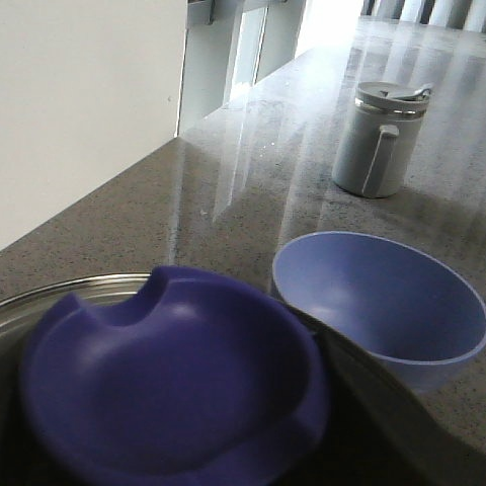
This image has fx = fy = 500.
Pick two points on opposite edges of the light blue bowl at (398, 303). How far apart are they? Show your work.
Physical size ≈ 15.2 cm
Opposite edges: (299, 238), (473, 357)
Size in pixels = √((473 - 299)² + (357 - 238)²) = 211 px
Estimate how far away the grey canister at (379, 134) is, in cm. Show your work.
Physical size ≈ 8.0 cm
Opposite edges: (347, 124), (413, 146)
Size in pixels = √((413 - 347)² + (146 - 124)²) = 70 px
Depth = focal length · physical size / size in pixels = 500 · 8.0 / 70 = 57.1 cm
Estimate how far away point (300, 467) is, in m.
0.092
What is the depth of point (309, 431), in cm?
9.2
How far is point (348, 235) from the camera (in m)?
0.419
